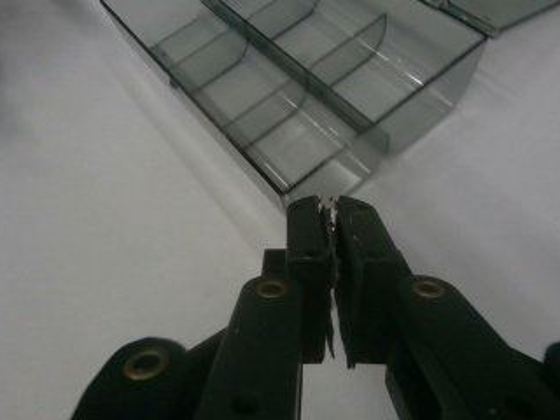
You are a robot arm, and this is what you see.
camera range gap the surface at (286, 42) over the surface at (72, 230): 3.3 centimeters
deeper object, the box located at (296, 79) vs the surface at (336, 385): the box located at (296, 79)
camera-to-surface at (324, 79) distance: 22.3 centimeters
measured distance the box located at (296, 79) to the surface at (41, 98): 18.1 centimeters
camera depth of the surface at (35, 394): 18.1 centimeters
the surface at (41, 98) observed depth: 26.7 centimeters
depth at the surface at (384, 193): 19.4 centimeters
